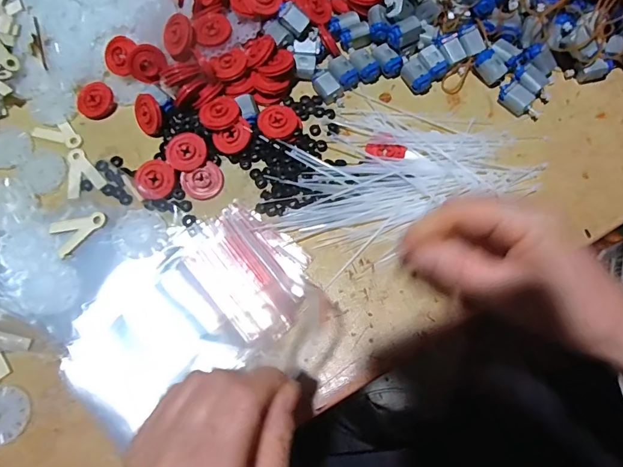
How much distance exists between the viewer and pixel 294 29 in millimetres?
361

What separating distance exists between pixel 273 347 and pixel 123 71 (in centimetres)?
27.1

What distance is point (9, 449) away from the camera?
11.73 inches

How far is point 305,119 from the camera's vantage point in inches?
14.42

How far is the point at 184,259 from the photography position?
32.0 cm

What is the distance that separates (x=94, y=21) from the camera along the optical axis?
0.376 metres

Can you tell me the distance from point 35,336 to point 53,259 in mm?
58

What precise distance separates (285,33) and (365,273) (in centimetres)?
21.8

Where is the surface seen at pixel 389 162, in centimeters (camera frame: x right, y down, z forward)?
(6.4, -5.8, 34.0)

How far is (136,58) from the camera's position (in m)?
0.358

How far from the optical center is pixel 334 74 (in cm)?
36.2

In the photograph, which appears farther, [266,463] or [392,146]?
[392,146]

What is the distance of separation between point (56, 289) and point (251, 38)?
0.261 m

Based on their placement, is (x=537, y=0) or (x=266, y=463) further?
(x=537, y=0)

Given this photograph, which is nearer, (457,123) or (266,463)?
(266,463)

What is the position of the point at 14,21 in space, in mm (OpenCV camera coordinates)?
(-263, -187, 378)

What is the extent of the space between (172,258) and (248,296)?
66 mm

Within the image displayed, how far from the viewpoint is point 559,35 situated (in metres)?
0.345

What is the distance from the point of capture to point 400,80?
0.374 m

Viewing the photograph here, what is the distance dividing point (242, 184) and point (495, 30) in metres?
0.262

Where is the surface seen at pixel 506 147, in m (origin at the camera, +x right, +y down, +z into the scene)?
(0.163, -0.072, 0.347)
